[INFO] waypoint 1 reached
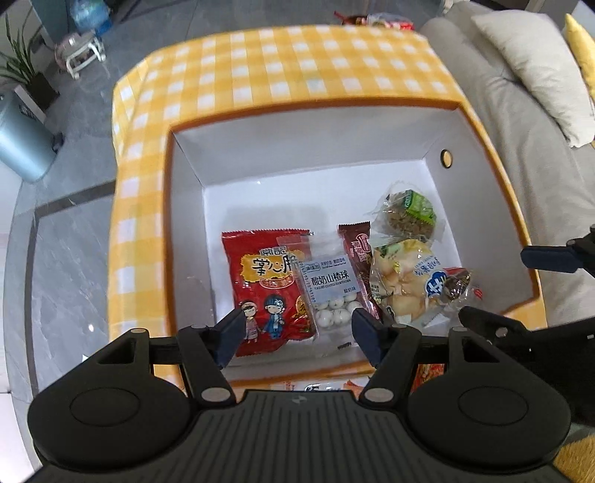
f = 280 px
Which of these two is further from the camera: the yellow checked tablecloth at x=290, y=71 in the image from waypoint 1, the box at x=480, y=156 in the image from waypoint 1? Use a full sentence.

Measured from the camera, the farther of the yellow checked tablecloth at x=290, y=71 in the image from waypoint 1 and the box at x=480, y=156 in the image from waypoint 1 is the yellow checked tablecloth.

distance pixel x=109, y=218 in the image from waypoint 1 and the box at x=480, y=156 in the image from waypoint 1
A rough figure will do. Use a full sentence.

The direct distance between pixel x=109, y=218 in the image from waypoint 1 and the box at x=480, y=156 in the image from waypoint 1 works out to 94 cm.

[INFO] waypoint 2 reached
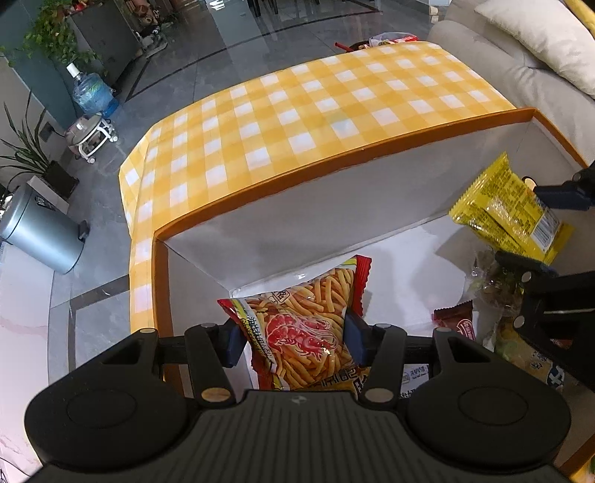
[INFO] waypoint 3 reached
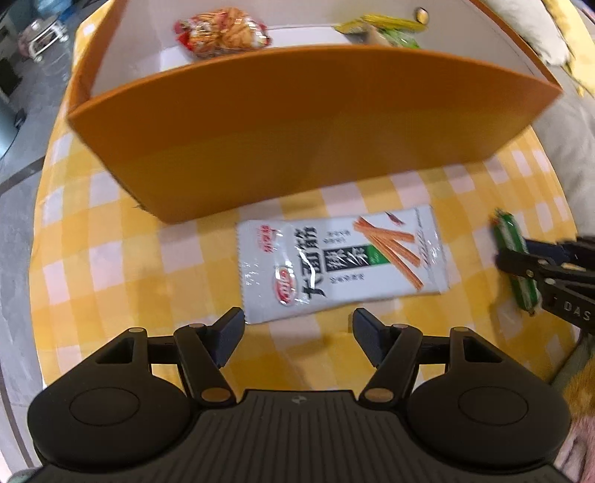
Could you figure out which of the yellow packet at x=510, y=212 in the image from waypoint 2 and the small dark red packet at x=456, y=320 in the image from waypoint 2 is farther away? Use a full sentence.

In terms of distance to the camera, between the yellow packet at x=510, y=212 in the image from waypoint 2 and the small dark red packet at x=456, y=320 in the image from waypoint 2 the larger belongs to the small dark red packet.

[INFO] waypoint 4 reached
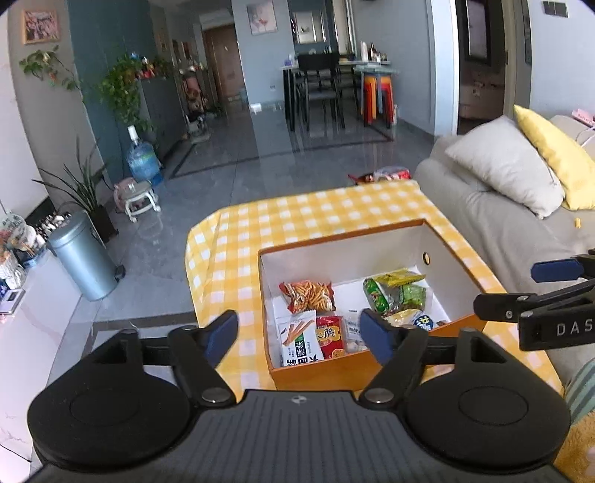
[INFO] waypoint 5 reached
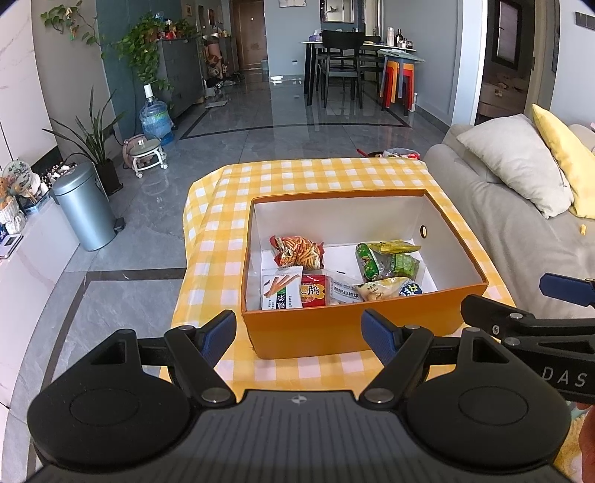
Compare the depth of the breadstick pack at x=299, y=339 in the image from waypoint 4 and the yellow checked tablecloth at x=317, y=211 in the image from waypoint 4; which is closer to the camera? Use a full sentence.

Of the breadstick pack at x=299, y=339 in the image from waypoint 4 and the yellow checked tablecloth at x=317, y=211 in the image from waypoint 4, the lower depth value goes to the breadstick pack.

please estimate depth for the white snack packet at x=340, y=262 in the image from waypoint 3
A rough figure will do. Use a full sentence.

The camera sees the white snack packet at x=340, y=262 in the image from waypoint 3 at a depth of 17 cm.

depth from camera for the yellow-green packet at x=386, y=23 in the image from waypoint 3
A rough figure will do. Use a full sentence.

The range from the camera to the yellow-green packet at x=386, y=23 in the image from waypoint 3 is 19 cm.

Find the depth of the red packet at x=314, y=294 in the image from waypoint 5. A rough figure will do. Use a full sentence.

The red packet at x=314, y=294 in the image from waypoint 5 appears at a camera distance of 40 cm.

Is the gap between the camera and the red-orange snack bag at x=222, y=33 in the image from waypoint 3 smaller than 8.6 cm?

no

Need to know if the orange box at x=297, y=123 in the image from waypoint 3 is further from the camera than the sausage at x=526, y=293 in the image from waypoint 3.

no

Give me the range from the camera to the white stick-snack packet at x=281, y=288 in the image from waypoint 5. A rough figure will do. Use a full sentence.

The range from the camera to the white stick-snack packet at x=281, y=288 in the image from waypoint 5 is 39 cm.

